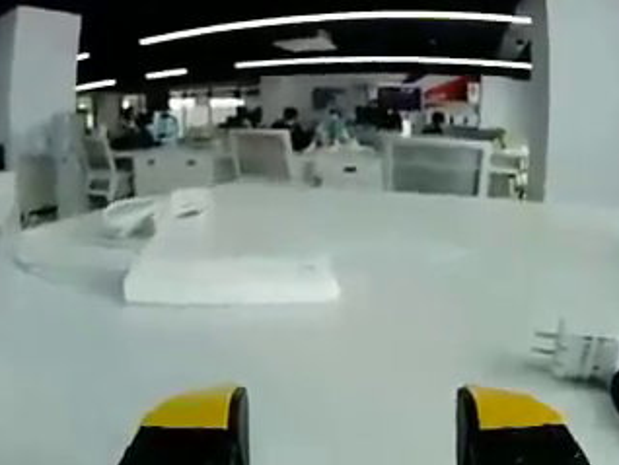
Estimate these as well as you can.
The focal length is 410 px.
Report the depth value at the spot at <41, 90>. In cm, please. 386.6
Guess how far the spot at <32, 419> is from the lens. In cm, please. 16.1
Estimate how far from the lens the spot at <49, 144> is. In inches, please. 148.7
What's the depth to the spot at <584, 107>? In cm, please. 220.9
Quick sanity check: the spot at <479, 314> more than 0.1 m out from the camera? yes
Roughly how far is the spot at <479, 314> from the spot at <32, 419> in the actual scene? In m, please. 0.308
